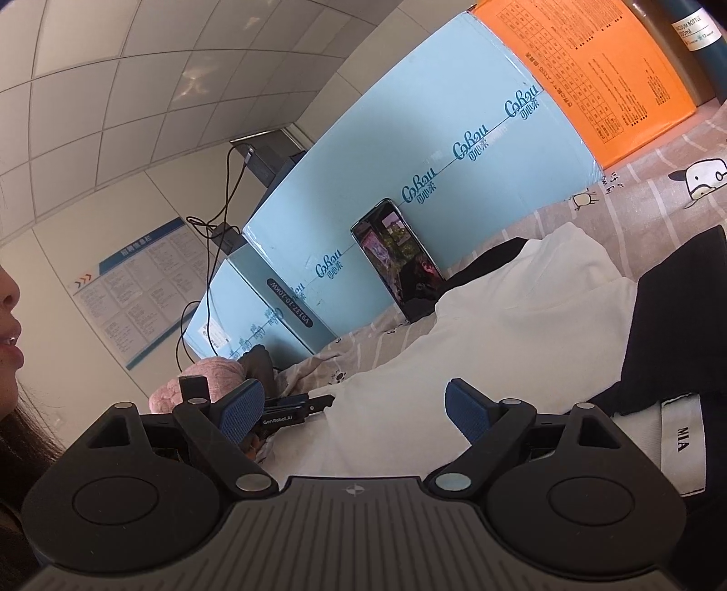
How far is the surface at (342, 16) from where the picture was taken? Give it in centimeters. Somewhere near 247.9 cm.
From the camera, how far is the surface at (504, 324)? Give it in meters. I'd say 0.246 m.
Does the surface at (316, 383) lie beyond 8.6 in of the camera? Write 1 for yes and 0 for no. 1
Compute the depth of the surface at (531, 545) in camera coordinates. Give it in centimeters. The camera is 3.6 cm from the surface at (531, 545).
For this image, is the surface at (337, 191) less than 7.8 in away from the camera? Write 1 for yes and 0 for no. 0
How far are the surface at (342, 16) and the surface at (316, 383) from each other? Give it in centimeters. It's about 355.6 cm.
